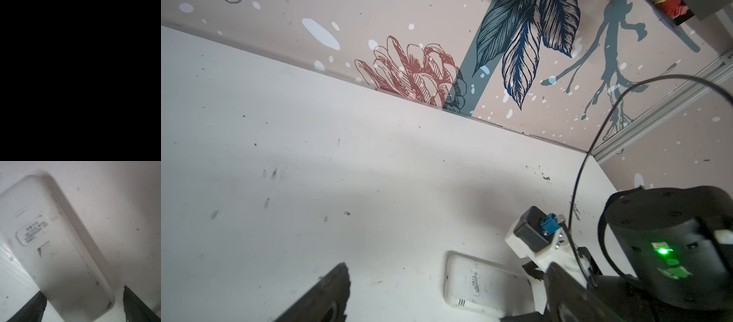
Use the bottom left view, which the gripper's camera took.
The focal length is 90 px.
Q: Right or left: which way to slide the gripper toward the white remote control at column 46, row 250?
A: left
